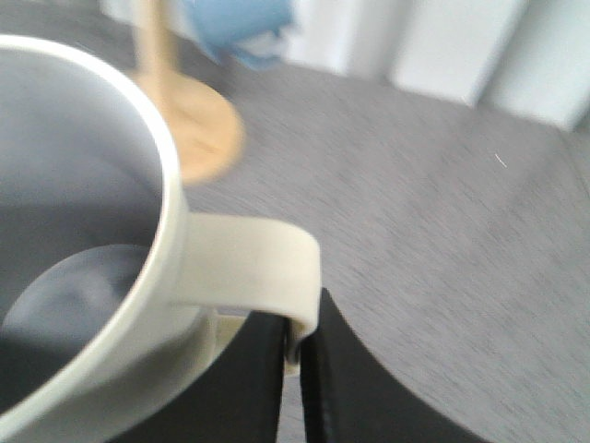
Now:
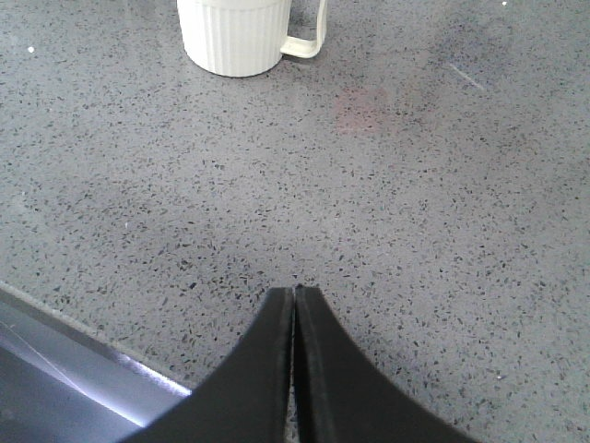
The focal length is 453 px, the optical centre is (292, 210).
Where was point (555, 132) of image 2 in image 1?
out of view
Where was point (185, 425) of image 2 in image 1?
on the gripper
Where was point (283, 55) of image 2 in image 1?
out of view
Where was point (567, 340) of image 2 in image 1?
out of view
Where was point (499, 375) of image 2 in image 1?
out of view
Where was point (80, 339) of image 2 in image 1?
out of view
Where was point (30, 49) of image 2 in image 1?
out of view
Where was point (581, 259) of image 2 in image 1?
out of view
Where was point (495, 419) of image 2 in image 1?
out of view
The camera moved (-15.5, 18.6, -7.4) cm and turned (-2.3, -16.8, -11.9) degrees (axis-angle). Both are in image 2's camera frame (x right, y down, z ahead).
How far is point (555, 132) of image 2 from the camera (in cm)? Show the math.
In image 1: out of view, so can't triangulate
Depth ≈ 32.7 cm
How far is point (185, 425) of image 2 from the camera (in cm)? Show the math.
In image 1: it moves with the camera, so can't triangulate
Depth ≈ 5.9 cm
